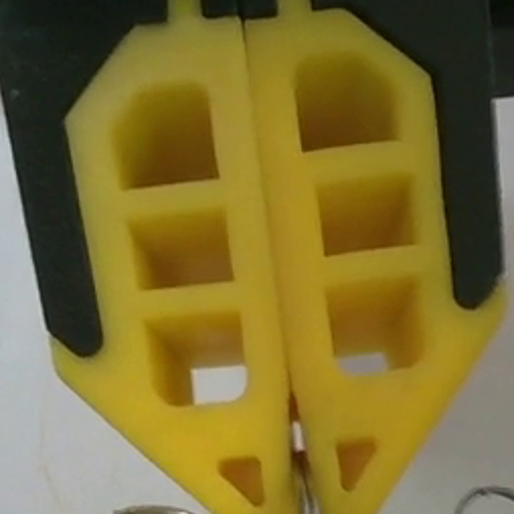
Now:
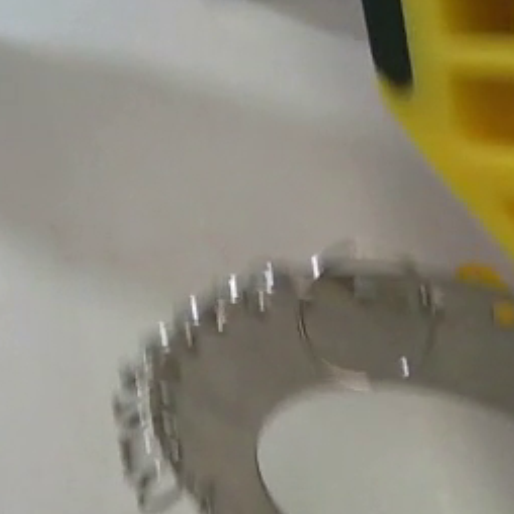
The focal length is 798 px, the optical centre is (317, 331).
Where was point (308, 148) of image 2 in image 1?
hidden
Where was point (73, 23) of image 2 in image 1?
hidden
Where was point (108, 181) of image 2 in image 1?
hidden
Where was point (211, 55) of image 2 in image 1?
hidden
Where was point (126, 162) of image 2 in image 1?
hidden
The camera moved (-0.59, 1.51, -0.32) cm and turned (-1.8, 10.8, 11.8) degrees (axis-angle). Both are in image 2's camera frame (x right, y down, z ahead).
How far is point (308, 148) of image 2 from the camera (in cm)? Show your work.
In image 1: hidden, so can't triangulate
Estimated depth ≈ 36.1 cm
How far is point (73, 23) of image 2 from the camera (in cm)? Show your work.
In image 1: hidden, so can't triangulate
Estimated depth ≈ 36.8 cm
